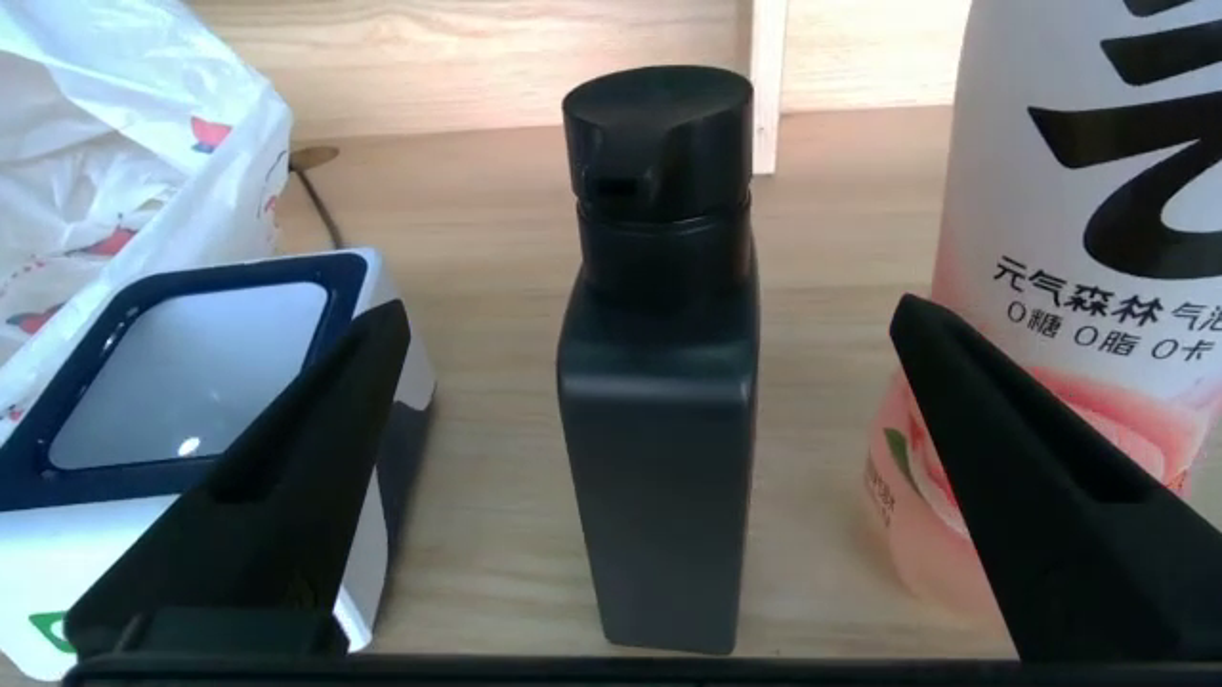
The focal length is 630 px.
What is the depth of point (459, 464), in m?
0.23
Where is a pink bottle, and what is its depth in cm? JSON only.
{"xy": [1079, 247], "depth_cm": 9.6}
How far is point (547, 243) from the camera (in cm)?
35.0
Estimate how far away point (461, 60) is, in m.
0.47
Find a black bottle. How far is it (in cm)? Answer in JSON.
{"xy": [659, 336], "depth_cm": 10.3}
